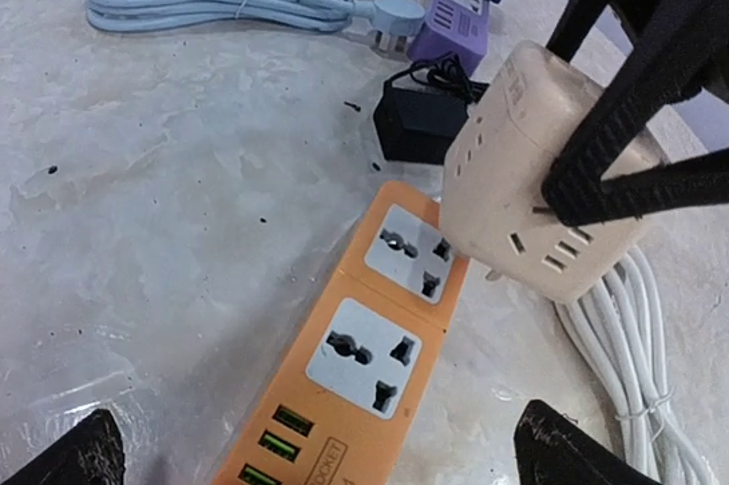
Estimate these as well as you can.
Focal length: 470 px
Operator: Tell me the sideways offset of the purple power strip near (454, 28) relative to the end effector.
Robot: From here, 10 cm to the right.
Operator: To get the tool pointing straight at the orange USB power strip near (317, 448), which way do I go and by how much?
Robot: The move is 0 cm to the right and 4 cm down.
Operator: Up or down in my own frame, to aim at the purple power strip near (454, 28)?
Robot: Go up.
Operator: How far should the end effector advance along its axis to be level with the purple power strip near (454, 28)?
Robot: Around 26 cm forward.
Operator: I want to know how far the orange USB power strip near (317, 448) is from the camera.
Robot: Around 13 cm.
